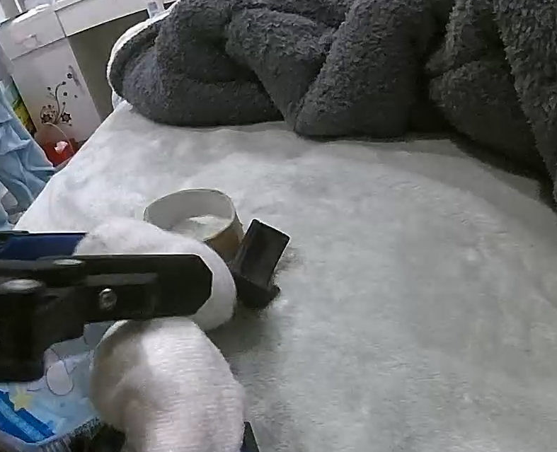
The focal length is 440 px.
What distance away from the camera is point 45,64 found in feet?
4.813

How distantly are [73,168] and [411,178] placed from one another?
0.321 m

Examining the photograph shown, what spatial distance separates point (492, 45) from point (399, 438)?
20.7 centimetres

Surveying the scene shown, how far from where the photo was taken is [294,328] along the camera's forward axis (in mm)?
176

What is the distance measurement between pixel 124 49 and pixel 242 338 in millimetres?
426

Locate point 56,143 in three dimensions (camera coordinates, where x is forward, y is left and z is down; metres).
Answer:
(1.631, 0.895, -0.381)

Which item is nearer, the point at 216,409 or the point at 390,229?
the point at 216,409

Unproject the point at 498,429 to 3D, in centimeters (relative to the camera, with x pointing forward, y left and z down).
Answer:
(12.5, -8.0, 6.3)

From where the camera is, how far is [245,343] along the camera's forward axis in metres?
0.173

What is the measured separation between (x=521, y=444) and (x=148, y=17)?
1779mm

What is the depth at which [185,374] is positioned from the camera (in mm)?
96

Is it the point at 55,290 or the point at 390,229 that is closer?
the point at 55,290

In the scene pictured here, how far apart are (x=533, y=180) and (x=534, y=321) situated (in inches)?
5.28

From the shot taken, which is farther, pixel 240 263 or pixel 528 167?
pixel 528 167

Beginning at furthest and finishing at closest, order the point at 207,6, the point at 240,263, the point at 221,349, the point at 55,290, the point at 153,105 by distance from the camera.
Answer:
1. the point at 153,105
2. the point at 207,6
3. the point at 240,263
4. the point at 221,349
5. the point at 55,290

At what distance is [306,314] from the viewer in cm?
18.3

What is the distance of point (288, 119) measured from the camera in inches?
14.17

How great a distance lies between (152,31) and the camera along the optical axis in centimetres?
45.7

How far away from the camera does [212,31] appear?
0.346 meters

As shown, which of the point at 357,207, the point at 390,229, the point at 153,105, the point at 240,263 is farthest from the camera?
the point at 153,105

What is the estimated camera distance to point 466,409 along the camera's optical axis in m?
0.134

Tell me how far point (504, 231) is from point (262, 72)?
226mm

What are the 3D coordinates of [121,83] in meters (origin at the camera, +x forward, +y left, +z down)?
(0.492, 0.181, -0.183)
